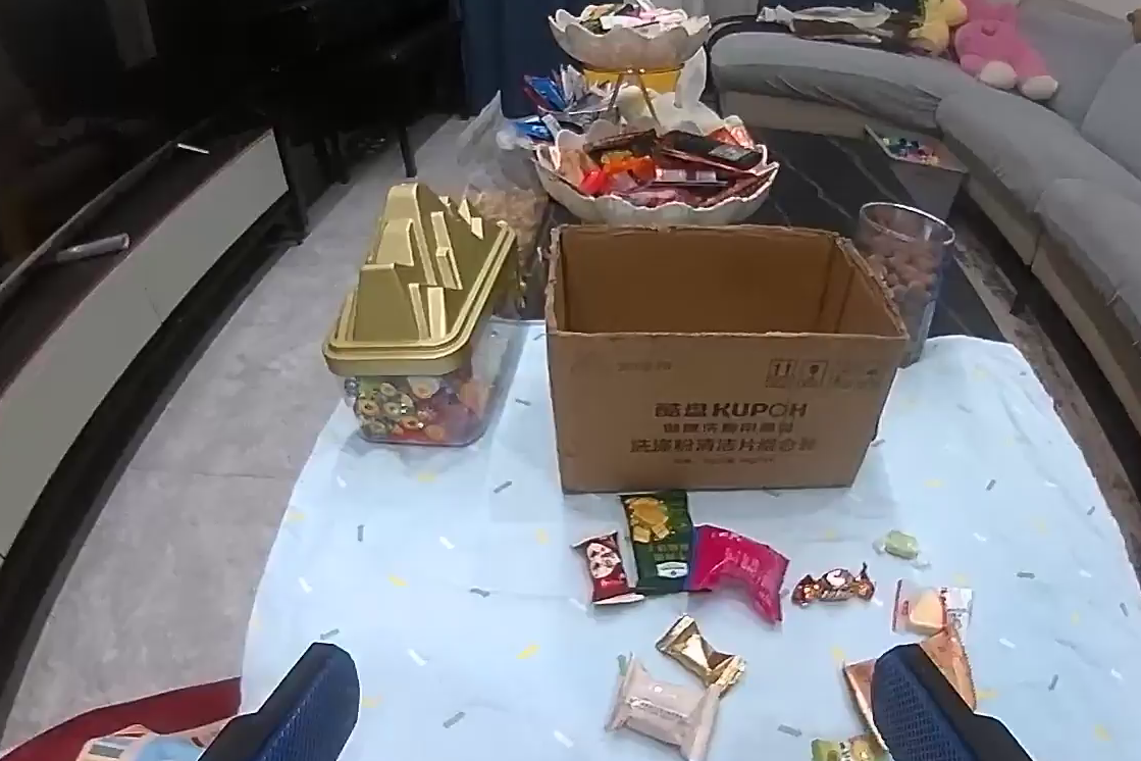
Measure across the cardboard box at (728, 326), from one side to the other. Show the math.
Actual span ~ 20.8 cm
Edges: (728, 227), (728, 490)
Span in the image = 490 - 227 = 263 px
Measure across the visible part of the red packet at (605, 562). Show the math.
Actual span ~ 4.9 cm
Edges: (598, 537), (618, 604)
Span in the image = sqrt((618 - 598)**2 + (604 - 537)**2) = 70 px
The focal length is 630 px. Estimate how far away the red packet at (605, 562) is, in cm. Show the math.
Distance = focal length * actual span / span in the image = 630 * 4.9 / 70 = 44.1 cm
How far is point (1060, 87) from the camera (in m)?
1.54
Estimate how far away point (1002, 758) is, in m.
0.07
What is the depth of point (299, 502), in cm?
47.3
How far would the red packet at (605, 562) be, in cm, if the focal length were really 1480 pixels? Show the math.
Distance = focal length * actual span / span in the image = 1480 * 4.9 / 70 = 103.6 cm
